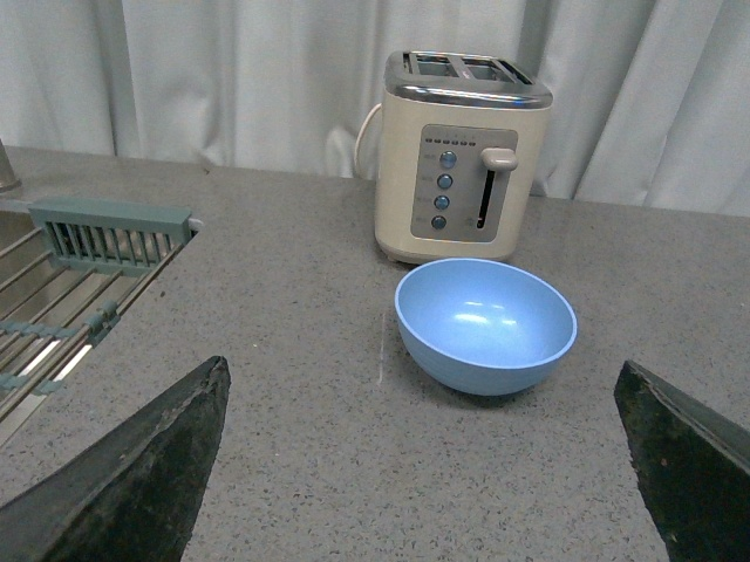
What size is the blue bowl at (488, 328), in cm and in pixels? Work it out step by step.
Actual size ~ 13.1 cm
Edges: (399, 327), (575, 327)
Apparent size = 575 - 399 = 176 px
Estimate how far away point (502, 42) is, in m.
0.59
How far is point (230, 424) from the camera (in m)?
0.32
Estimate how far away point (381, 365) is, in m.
0.38
